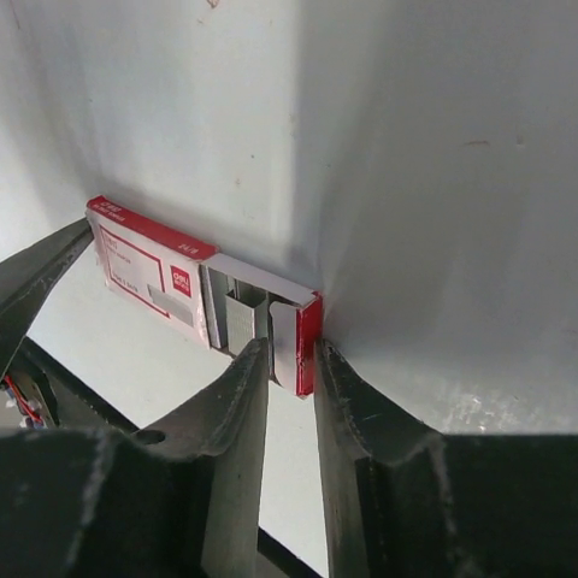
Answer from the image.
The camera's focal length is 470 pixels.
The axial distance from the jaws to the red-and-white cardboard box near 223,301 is 11mm.
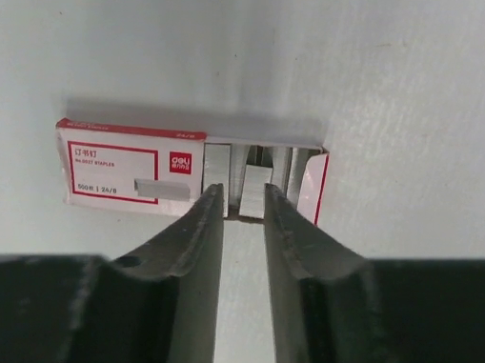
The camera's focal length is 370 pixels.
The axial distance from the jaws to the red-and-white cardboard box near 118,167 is 15mm.
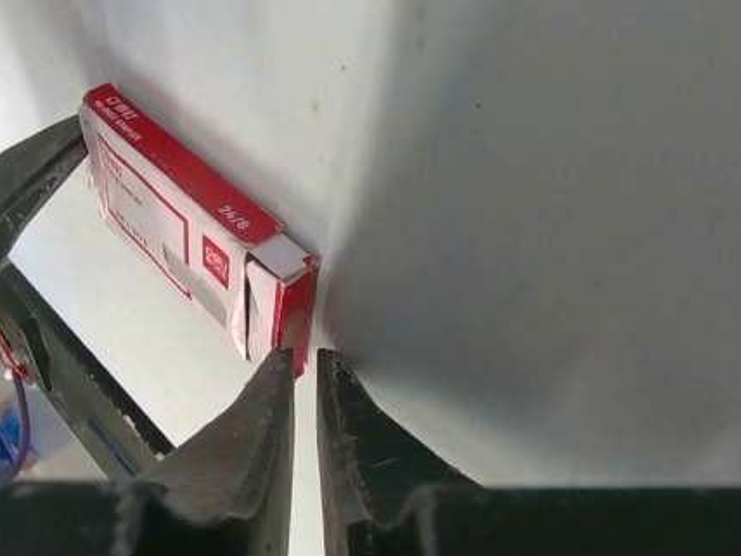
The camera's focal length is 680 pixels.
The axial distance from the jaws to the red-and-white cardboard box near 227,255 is 9mm.
